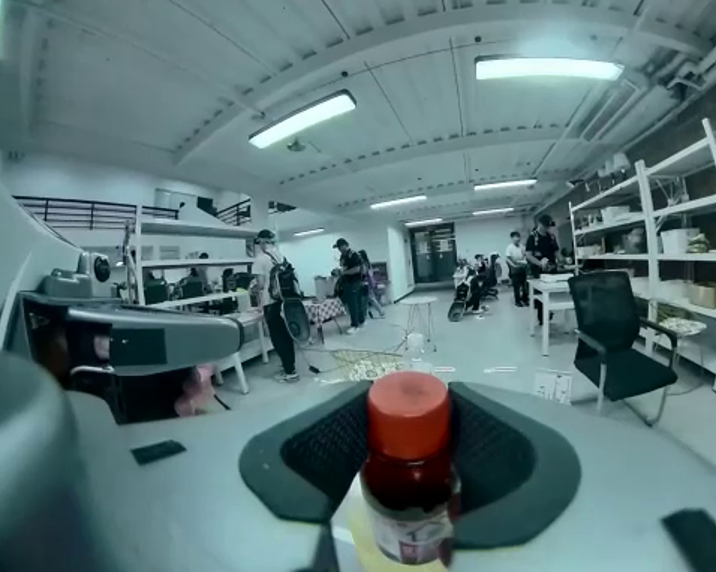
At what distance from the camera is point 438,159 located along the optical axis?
130.92 inches

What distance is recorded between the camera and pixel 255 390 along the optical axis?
237.3 centimetres

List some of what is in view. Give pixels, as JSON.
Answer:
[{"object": "red cap", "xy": [409, 417]}]

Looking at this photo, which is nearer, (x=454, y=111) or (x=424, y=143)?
(x=454, y=111)

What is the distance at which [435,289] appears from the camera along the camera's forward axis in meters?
5.814

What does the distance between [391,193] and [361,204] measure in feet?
2.500

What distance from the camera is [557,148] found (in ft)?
7.849

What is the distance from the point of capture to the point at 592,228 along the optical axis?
2.130m

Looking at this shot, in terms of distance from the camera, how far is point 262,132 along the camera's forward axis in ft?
6.410

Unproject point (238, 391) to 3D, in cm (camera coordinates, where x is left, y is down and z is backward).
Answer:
(134.6, 115.3, -235.6)

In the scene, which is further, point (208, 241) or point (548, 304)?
point (208, 241)

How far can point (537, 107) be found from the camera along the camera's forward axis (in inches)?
65.08

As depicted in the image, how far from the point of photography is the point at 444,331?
11.297 ft

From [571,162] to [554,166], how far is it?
349mm

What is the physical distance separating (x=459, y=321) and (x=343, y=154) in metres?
3.475

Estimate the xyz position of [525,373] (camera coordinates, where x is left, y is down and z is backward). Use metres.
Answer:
(-1.547, 0.878, -1.714)

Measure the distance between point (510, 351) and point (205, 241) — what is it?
8020 millimetres

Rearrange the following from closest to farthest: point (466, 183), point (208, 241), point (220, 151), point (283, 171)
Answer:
point (220, 151) < point (283, 171) < point (466, 183) < point (208, 241)
